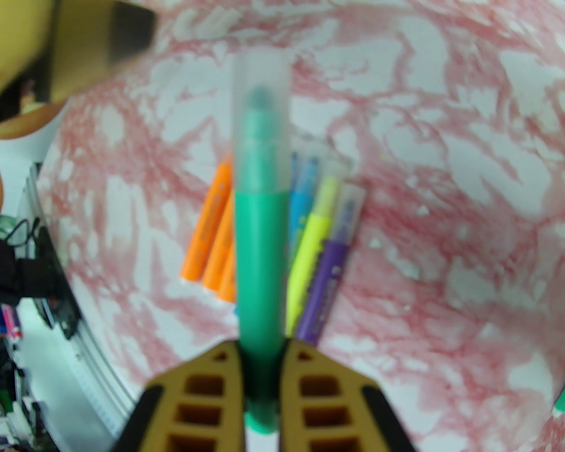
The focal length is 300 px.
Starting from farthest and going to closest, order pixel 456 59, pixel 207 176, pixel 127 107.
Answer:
pixel 127 107 → pixel 207 176 → pixel 456 59

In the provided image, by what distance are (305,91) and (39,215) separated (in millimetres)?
502

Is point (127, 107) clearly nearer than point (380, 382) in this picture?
No

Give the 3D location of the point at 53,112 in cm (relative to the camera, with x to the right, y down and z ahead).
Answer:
(-45.1, -21.6, 47.1)

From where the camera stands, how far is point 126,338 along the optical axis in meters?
0.26

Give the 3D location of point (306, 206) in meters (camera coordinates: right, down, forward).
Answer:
(0.026, -0.004, 0.184)

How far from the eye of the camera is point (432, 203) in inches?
6.24

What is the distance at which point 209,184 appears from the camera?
0.23 m

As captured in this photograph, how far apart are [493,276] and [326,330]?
11.5 centimetres

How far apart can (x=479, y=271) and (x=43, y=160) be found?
0.74 m

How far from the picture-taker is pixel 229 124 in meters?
0.23

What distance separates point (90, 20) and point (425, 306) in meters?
0.22

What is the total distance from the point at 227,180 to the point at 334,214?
0.08 m

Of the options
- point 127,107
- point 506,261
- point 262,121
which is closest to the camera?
point 262,121

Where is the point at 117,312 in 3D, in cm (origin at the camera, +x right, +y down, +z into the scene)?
(-15.9, 10.6, 27.4)

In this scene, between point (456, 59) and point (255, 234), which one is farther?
point (456, 59)

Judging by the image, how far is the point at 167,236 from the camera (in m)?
0.25

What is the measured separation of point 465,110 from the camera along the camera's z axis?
0.15 meters

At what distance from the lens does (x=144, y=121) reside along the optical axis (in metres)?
0.29

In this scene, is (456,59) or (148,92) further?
(148,92)

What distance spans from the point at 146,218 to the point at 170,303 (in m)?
0.08

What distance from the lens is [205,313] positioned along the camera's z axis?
221 mm

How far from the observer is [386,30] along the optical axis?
18.2 centimetres
